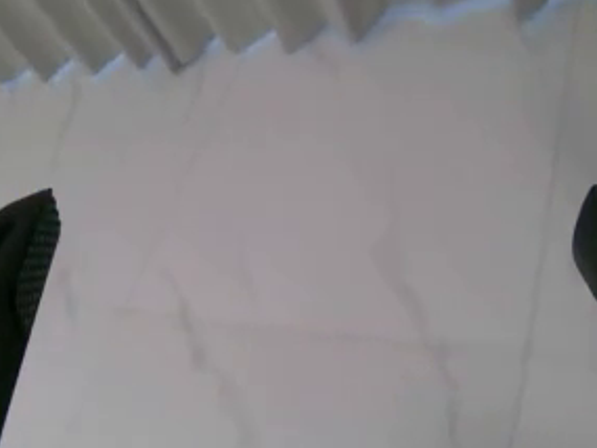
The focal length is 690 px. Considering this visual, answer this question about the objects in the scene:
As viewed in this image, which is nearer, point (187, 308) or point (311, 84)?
point (187, 308)

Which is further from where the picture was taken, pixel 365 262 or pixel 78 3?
pixel 78 3

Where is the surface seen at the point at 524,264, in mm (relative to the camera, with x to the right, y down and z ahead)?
(375, 69, 1148)

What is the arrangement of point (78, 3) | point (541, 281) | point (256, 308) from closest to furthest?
1. point (541, 281)
2. point (256, 308)
3. point (78, 3)

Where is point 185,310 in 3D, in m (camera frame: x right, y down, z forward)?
(-0.233, 0.179, 1.378)

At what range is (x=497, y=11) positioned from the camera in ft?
5.052

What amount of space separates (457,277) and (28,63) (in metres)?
1.606

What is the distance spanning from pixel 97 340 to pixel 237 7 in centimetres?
89.2

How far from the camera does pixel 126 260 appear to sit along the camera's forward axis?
5.053 feet

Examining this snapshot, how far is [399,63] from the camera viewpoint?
61.83 inches

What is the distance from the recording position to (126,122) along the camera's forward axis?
188.2cm

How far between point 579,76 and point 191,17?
0.978 meters

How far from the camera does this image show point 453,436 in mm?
1020

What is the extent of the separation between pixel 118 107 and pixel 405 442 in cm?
131.5

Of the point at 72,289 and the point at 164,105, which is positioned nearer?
the point at 72,289

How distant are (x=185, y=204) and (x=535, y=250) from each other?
2.588 feet

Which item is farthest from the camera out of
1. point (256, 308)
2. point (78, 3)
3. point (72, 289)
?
point (78, 3)

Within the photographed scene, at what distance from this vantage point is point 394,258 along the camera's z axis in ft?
4.131

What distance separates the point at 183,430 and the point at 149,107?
0.993 m

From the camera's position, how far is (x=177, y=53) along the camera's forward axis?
1.878 m

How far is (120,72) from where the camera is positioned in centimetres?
205.2

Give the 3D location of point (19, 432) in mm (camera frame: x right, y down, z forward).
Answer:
(-559, 419, 1321)

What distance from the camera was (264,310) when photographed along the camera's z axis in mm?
1302
